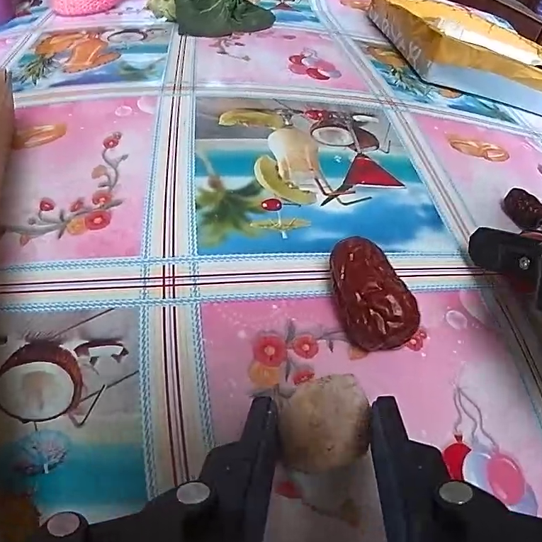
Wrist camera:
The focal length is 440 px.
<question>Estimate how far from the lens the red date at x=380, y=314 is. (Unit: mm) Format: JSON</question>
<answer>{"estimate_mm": 145}</answer>
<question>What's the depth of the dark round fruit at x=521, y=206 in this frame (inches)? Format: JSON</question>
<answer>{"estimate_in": 9.0}</answer>
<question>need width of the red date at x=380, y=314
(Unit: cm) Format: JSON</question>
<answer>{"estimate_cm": 2.5}</answer>
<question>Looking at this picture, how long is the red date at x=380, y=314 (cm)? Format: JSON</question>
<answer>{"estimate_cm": 4.4}</answer>
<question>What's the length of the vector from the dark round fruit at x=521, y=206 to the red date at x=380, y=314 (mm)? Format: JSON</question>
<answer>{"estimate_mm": 138}</answer>
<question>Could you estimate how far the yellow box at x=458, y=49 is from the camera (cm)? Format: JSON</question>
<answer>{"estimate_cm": 30.0}</answer>
